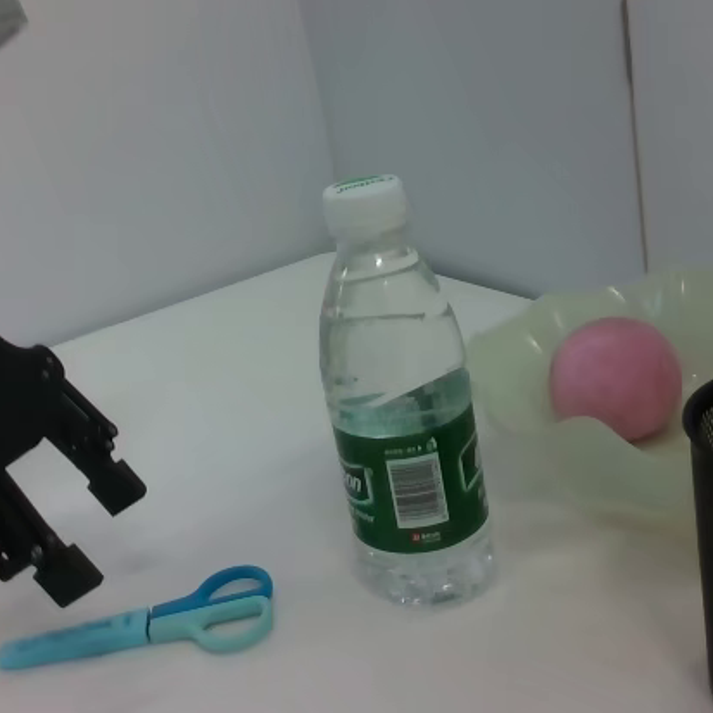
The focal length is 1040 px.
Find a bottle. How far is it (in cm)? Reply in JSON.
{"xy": [396, 384], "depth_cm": 40.9}
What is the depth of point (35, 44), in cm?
82.4
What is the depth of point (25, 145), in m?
0.84
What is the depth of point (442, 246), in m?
0.86
